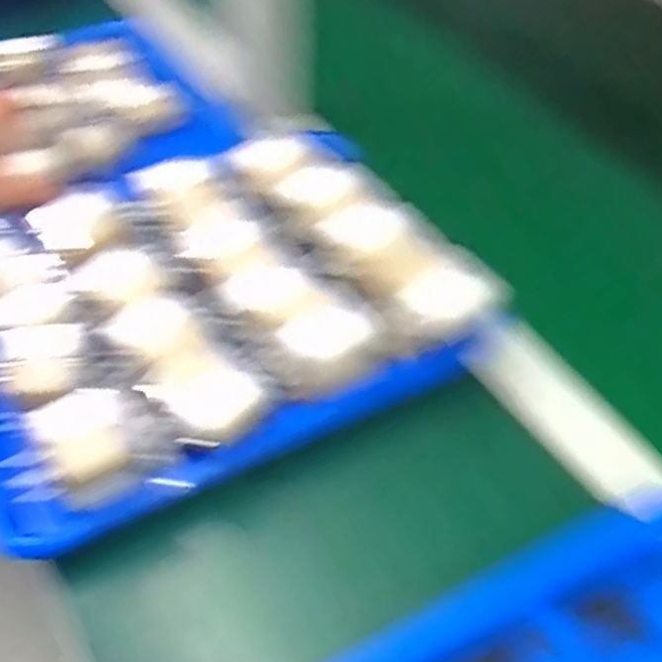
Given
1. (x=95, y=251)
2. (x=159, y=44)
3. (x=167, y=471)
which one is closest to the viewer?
(x=167, y=471)

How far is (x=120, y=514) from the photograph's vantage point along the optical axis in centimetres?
36.7

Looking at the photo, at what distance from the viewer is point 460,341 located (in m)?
0.435

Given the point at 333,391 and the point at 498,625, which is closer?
the point at 498,625

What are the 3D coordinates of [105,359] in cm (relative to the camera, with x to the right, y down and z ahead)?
(-12.6, 1.6, 37.8)

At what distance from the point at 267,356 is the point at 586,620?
0.210 metres

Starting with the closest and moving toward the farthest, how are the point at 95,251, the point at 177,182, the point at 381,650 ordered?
the point at 381,650
the point at 95,251
the point at 177,182

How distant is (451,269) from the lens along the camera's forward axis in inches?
16.66

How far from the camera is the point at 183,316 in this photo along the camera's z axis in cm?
40.3

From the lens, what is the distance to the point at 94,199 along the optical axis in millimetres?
463

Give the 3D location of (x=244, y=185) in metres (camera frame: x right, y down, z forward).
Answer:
(-0.060, -0.096, 0.476)

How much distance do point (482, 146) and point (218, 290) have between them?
2.137ft

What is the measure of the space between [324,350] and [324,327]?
0.015m

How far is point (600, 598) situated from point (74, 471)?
0.900 ft

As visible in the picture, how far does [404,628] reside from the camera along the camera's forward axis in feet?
1.138

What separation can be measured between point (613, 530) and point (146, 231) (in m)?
0.320

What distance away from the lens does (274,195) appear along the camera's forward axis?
1.551 feet

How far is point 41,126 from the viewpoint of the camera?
0.520 metres

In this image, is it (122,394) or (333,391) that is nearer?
(122,394)

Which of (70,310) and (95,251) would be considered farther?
(95,251)

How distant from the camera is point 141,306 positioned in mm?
404

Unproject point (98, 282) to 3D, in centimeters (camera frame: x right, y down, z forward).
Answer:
(-14.1, -2.9, 41.3)

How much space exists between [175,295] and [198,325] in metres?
0.027
